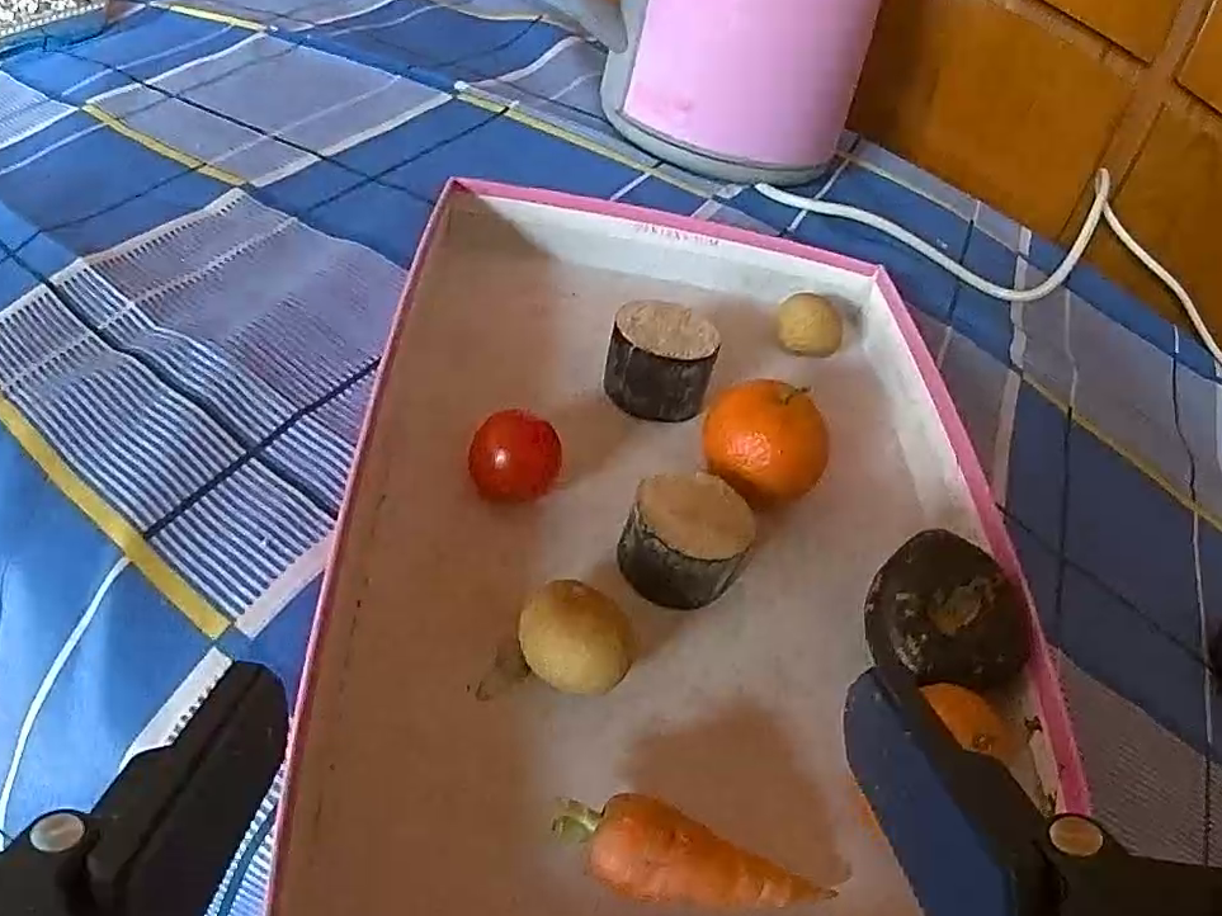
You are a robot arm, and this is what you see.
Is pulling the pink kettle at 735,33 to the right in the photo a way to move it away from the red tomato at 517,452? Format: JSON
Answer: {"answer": "yes"}
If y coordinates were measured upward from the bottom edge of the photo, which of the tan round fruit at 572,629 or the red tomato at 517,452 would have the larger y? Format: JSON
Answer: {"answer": "the red tomato"}
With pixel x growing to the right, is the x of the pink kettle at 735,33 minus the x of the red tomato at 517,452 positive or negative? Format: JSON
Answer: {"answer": "positive"}
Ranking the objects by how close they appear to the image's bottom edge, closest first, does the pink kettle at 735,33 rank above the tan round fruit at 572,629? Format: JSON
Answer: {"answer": "no"}
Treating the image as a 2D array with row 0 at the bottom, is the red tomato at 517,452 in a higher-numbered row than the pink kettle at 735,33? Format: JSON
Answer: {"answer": "no"}
